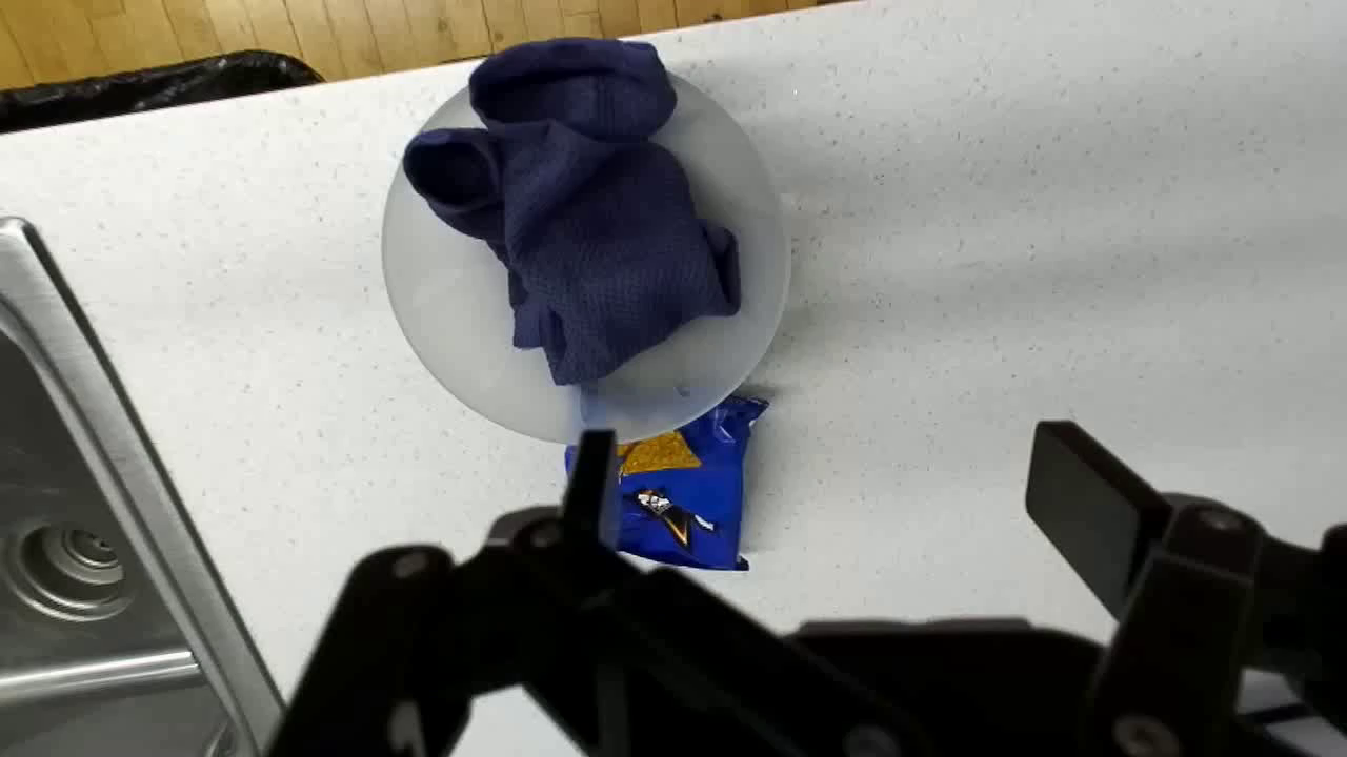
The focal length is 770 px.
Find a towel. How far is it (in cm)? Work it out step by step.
Location: (554, 182)
Edge pixels: (501, 53), (645, 348)
Size in pixels = sqrt((645 - 501)**2 + (348 - 53)**2) = 328 px
True size ~ 16.6 cm
Distance from the camera = focal length * true size / size in pixels = 770 * 16.6 / 328 = 39.0 cm
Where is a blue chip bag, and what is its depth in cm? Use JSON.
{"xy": [680, 469], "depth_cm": 48.8}
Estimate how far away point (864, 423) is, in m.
0.527
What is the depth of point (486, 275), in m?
0.440
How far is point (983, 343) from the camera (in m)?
0.505
